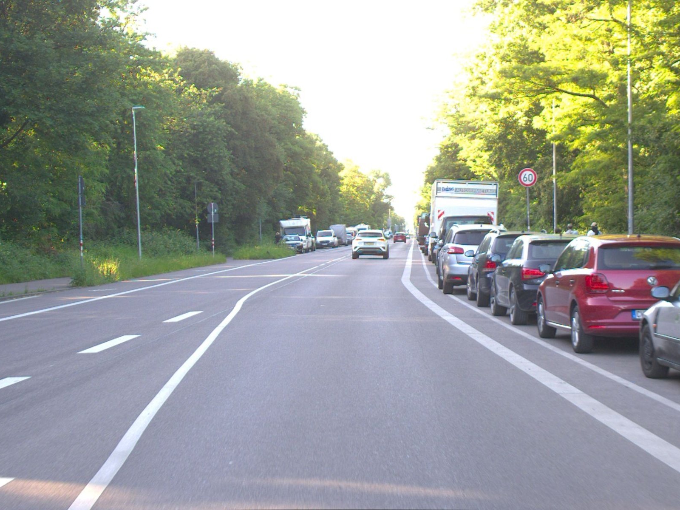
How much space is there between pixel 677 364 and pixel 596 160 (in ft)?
178

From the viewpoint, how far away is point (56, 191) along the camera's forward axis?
191 feet

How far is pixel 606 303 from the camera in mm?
17222

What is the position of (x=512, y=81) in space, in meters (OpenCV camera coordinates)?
(8.64, -8.61, 72.79)

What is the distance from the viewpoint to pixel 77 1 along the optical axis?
207 feet

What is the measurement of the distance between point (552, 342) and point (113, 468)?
35.5 ft

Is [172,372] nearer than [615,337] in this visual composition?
Yes

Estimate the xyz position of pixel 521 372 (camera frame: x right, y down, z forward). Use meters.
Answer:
(1.92, 1.23, 15.43)

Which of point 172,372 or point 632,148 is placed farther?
point 632,148

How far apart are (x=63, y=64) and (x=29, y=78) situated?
3690mm

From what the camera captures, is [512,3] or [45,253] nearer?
[45,253]

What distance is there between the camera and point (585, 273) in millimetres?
18110

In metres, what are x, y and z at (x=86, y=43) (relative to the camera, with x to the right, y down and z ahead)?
(-10.36, -8.60, 59.49)

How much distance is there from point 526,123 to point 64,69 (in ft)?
87.7

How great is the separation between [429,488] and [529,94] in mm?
54114

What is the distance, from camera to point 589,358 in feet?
56.2

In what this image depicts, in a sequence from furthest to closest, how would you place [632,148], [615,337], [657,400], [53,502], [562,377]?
[632,148] → [615,337] → [562,377] → [657,400] → [53,502]

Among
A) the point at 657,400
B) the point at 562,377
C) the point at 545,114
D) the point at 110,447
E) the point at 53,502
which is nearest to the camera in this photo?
the point at 53,502

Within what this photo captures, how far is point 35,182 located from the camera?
57.4m

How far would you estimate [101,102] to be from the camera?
5807cm

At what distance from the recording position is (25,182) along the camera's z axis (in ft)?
187

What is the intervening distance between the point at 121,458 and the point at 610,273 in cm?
895

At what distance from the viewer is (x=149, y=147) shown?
79.1 m
